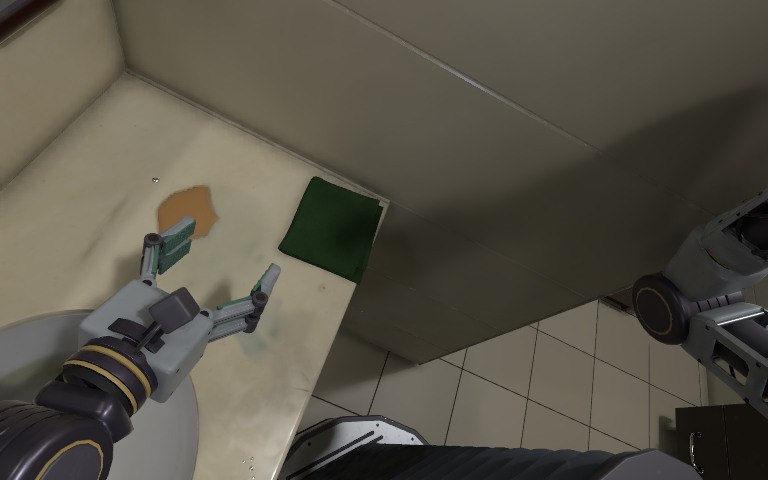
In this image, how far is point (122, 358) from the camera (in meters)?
0.306

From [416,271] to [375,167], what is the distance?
336 mm

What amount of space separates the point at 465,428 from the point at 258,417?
1158 millimetres

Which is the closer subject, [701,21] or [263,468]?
[701,21]

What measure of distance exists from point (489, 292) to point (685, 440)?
136.8cm

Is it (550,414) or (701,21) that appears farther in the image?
(550,414)

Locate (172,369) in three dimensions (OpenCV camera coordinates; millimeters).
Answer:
(-163, 100, 321)

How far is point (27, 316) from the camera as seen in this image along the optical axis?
0.523m

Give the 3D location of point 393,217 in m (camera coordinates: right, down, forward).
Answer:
(0.019, -0.044, 0.814)

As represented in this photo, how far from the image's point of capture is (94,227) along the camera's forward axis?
23.26 inches

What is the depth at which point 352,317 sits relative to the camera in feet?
4.497

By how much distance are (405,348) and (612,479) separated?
1108mm

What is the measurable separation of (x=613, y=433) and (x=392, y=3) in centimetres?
189.0

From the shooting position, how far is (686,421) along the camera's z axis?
167.5 centimetres

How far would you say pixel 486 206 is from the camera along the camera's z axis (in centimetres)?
69.7

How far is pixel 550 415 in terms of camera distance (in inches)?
65.15

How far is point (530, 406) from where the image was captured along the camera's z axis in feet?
5.388

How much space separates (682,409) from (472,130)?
5.901 feet

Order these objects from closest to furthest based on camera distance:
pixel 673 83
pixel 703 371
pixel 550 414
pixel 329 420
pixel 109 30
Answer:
pixel 673 83 < pixel 109 30 < pixel 329 420 < pixel 550 414 < pixel 703 371

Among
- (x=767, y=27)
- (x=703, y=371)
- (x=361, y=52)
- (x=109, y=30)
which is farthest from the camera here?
(x=703, y=371)

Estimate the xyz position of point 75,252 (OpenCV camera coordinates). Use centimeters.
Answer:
(-42.3, 1.7, 57.0)

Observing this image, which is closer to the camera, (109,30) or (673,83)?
(673,83)

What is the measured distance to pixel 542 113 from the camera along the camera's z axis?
0.519 metres
